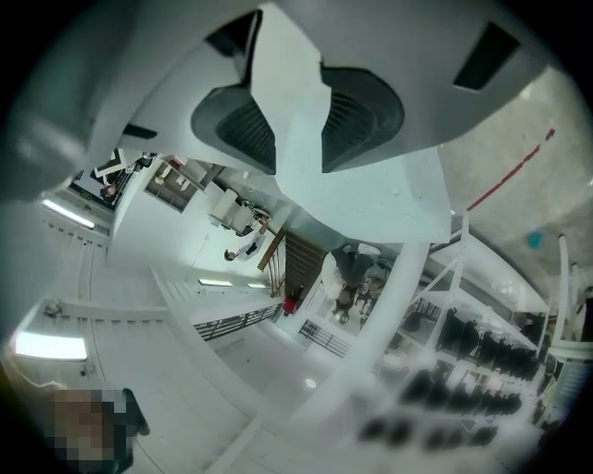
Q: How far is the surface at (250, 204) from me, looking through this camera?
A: 3.01 meters
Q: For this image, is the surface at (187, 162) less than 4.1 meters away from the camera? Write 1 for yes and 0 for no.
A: 1
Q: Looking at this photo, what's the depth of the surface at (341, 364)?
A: 1.07 meters
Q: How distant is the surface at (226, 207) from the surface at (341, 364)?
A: 3.26 meters
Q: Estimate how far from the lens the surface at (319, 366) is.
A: 5.80 meters
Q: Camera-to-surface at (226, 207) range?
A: 2.83 meters
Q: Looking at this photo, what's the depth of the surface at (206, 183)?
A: 2.38 meters
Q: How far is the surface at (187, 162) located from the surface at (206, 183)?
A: 0.54 meters
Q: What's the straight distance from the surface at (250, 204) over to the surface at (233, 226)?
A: 0.79 meters
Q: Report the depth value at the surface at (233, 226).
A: 3.32 meters
